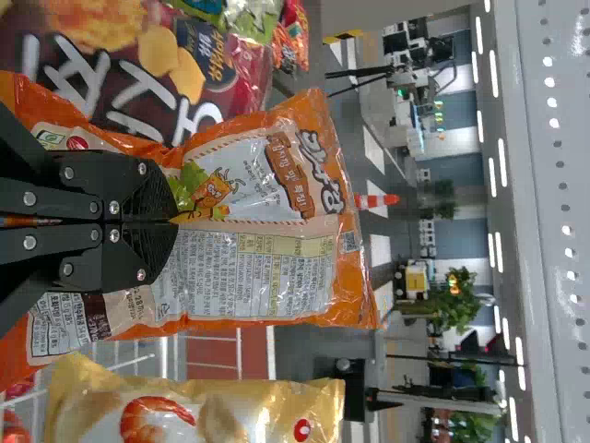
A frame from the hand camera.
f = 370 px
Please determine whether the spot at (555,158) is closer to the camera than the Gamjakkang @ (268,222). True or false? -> false
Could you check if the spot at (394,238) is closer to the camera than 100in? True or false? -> false
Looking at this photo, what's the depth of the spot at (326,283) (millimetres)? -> 205mm
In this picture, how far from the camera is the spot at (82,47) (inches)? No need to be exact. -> 10in
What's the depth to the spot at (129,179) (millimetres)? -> 137mm
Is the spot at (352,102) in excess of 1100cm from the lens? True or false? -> false
